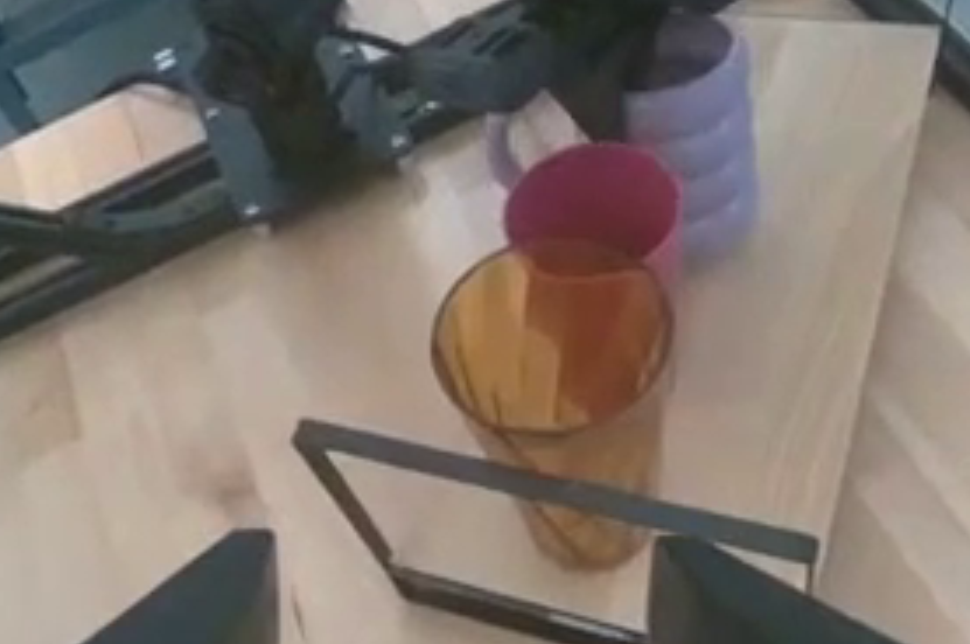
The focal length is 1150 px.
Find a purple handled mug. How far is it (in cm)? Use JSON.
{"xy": [691, 117], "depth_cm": 53.1}
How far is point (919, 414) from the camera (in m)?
0.584
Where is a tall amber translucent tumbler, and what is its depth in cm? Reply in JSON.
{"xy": [551, 337], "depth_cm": 49.2}
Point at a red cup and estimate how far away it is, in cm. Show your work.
Pixel: (597, 194)
Endpoints: (519, 179), (680, 226)
Apparent size = √((680 − 519)² + (226 − 179)²) = 168 px
Real size ≈ 7.4 cm
Depth = focal length × real size / apparent size = 1150 × 7.4 / 168 = 50.7 cm
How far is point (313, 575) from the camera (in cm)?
63.0
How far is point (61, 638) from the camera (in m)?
0.653
